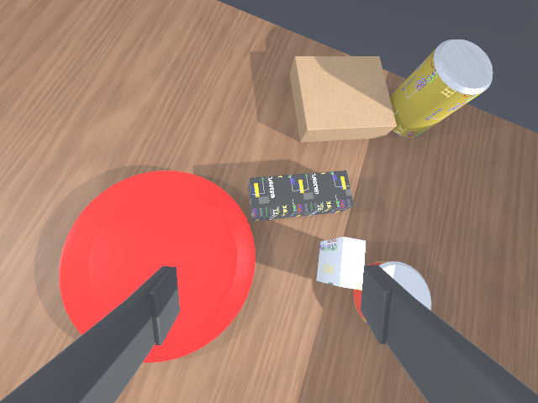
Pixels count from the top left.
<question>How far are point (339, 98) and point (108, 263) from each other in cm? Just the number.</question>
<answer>35.2</answer>
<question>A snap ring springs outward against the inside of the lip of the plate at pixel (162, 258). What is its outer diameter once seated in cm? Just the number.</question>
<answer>20.6</answer>
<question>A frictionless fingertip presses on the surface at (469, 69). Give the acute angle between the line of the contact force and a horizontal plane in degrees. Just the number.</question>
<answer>90</answer>
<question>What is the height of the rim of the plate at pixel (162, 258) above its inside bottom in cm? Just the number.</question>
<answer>1.4</answer>
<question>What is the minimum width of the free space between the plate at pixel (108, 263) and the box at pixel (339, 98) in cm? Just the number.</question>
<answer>12.8</answer>
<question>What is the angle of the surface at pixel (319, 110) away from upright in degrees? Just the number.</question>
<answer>90</answer>
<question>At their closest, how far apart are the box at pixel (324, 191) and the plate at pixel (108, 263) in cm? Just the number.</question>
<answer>0.7</answer>
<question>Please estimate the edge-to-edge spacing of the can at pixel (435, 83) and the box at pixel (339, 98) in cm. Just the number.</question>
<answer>0.8</answer>
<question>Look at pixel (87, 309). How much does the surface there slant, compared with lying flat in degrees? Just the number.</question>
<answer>33</answer>
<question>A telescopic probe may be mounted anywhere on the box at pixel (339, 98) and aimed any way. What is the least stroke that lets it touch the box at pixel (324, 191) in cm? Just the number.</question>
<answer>5.9</answer>
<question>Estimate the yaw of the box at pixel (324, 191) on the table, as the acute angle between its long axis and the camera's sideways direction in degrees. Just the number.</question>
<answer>7</answer>
